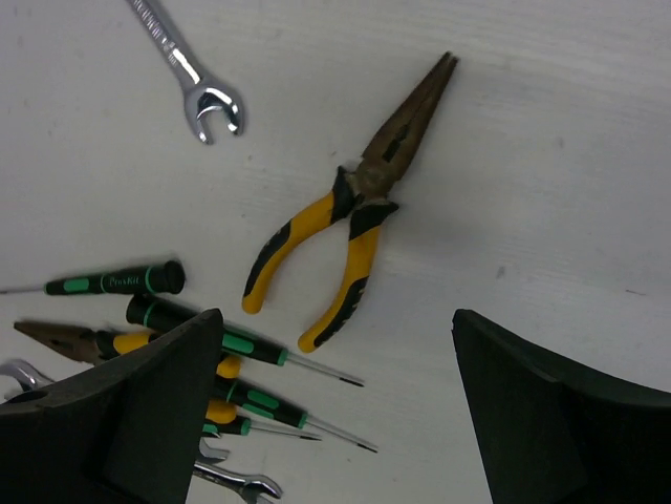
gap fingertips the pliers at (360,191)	3 inches
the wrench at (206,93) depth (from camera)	8 inches
